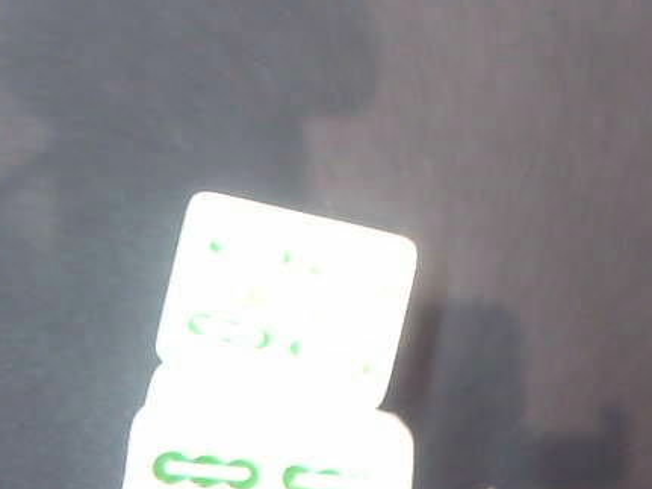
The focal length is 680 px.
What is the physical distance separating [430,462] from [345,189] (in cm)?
6.3

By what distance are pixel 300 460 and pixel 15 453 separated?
2.94 inches

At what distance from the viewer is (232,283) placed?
0.13m

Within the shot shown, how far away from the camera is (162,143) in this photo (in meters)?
0.15

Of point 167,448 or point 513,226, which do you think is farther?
point 513,226

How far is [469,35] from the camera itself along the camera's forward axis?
0.512 feet

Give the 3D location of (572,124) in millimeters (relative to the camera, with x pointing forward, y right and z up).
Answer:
(156, 56, 27)

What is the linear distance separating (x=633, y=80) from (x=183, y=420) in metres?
0.12

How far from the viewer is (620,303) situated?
154mm

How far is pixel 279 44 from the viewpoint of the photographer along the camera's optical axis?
0.507 ft

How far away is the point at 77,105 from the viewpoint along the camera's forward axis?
15.2 cm

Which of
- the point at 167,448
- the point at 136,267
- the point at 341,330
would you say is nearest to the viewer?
the point at 167,448

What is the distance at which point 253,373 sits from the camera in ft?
0.42

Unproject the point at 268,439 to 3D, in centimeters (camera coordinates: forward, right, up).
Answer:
(10.7, -0.9, -3.0)

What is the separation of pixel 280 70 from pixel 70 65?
4.6 centimetres

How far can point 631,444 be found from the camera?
15.2 cm

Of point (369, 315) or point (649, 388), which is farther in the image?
point (649, 388)

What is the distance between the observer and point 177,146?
0.500ft

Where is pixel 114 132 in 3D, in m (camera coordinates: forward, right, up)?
(0.152, -0.046, 0.024)

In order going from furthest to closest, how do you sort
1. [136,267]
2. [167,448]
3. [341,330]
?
[136,267] > [341,330] > [167,448]

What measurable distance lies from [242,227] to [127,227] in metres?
0.03

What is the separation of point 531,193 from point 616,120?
0.03 metres

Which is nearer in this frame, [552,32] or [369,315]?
[369,315]
